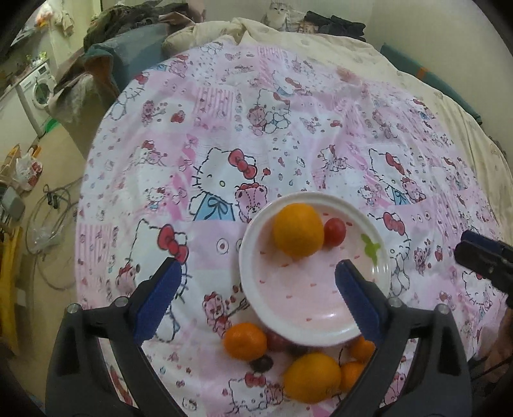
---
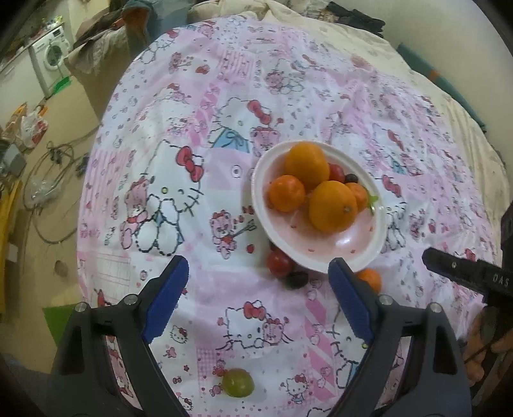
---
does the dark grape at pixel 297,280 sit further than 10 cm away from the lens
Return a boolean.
true
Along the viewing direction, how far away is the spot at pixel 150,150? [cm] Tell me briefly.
Approximately 21.9 cm.
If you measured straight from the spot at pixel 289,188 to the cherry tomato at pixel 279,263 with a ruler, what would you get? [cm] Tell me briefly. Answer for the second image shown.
About 8.4 cm, straight-line.
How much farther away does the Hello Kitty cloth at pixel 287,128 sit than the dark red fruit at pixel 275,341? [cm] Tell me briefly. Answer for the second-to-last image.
By about 17.3 cm.
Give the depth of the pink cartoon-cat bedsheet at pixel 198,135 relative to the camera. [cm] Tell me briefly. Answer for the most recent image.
Maybe 25.1 cm.
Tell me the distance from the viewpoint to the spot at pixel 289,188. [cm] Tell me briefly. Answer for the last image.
Maybe 22.2 cm.
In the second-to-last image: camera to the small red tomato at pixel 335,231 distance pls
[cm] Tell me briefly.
About 24.1 cm from the camera.
